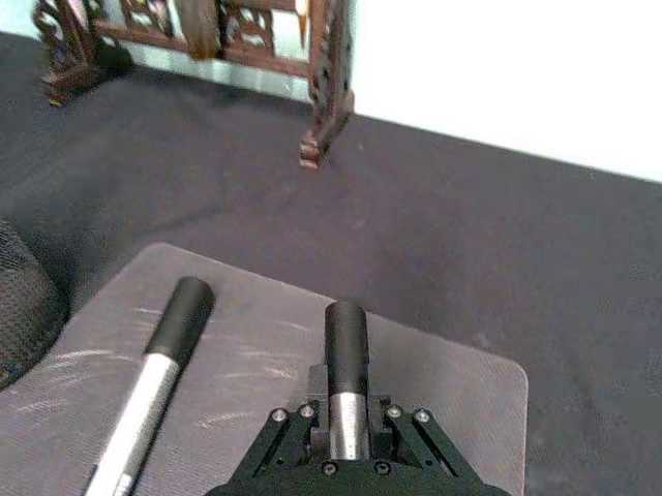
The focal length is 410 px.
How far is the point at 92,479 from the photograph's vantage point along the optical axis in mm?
151

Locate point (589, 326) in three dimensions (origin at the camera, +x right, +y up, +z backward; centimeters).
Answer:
(14.5, -4.3, -22.4)

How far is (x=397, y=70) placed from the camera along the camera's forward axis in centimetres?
34.3

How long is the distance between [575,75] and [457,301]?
0.653 feet

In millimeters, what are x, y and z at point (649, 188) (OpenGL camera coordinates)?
(250, 47, -314)

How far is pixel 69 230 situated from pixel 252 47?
0.19 meters

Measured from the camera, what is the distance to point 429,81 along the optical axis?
338 mm

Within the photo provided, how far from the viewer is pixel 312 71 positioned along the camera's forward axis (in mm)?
303

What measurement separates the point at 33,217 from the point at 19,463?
0.546 feet

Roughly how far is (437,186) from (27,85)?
0.41 metres

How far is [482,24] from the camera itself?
0.30 m

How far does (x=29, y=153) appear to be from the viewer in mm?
321

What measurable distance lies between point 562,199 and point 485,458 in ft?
0.68

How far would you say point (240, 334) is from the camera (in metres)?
0.21

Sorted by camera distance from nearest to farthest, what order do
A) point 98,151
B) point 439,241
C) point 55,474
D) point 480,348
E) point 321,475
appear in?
point 321,475, point 55,474, point 480,348, point 439,241, point 98,151

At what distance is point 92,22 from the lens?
0.35m

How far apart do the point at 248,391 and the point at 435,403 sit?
8.8 cm

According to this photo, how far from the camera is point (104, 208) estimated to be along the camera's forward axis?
279mm

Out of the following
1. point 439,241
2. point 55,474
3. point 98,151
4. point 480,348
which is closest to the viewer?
point 55,474

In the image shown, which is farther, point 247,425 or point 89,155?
point 89,155

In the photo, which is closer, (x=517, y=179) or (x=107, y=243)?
(x=107, y=243)

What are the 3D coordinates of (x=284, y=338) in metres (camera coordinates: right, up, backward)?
(-0.023, -0.047, -0.211)

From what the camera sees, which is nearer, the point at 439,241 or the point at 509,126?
the point at 439,241
